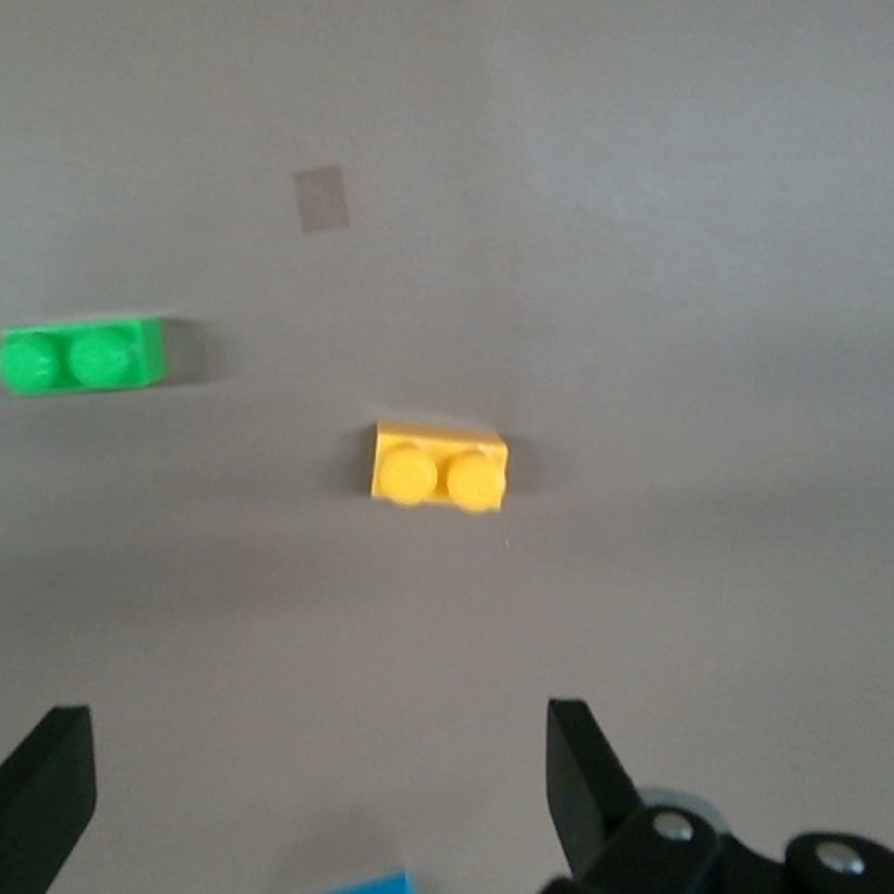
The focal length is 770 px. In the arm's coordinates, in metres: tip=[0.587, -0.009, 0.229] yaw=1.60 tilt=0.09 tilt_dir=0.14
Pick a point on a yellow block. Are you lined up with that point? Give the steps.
Yellow block: at (440, 467)
Spot straight below the gripper: (347, 464)
Error right in the picture ≈ 0.044 m
Error up in the picture ≈ 0.007 m
Picture right, in the arm's axes = (cos(yaw), sin(yaw)) = (cos(1.60), sin(1.60)) = (-0.029, 1.000)
Picture up, in the arm's axes = (-sin(yaw), cos(yaw)) = (-1.000, -0.029)
Move = error right · picture right + error up · picture up = 0.044 · (-0.029, 1.000) + 0.007 · (-1.000, -0.029) = (-0.008, 0.044) m
New position = tip + move = (0.587, -0.009) + (-0.008, 0.044) = (0.579, 0.035) m
Length of the move = √((-0.008)² + 0.044²) = 0.045 m
Lined up (within 0.02 m)? 0.045 ≥ 0.02, so no
